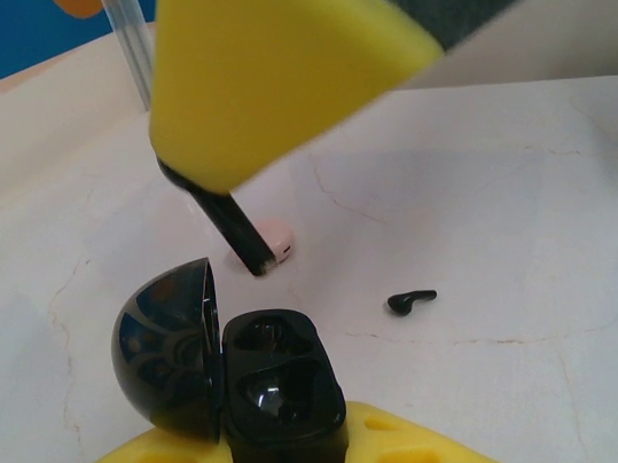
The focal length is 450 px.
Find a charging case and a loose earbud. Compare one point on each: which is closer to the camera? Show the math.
Charging case: at (279, 389), depth ≈ 8.2 cm
Loose earbud: at (411, 298), depth ≈ 28.6 cm
Compare the depths: 8.2 < 28.6
Answer: charging case
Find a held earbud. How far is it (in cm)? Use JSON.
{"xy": [236, 228], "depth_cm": 8.1}
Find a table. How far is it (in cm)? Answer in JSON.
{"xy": [514, 194], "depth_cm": 36.9}
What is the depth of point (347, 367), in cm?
26.6
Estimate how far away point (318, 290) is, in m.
0.325
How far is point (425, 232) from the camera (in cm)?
35.3
